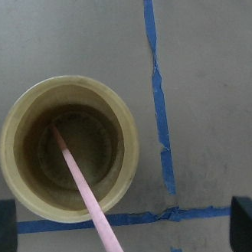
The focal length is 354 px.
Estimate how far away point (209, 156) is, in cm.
33.3
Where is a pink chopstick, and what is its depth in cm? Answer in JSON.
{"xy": [78, 179], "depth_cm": 22.3}
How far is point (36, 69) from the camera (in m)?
0.345
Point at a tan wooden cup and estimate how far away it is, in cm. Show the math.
Pixel: (14, 155)
Endpoints: (68, 76), (68, 223)
Size in pixels = 223 − 76 = 147 px
Physical size ≈ 8.4 cm
Depth = focal length × physical size / size in pixels = 354 × 8.4 / 147 = 20.2 cm
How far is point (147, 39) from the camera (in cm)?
35.5
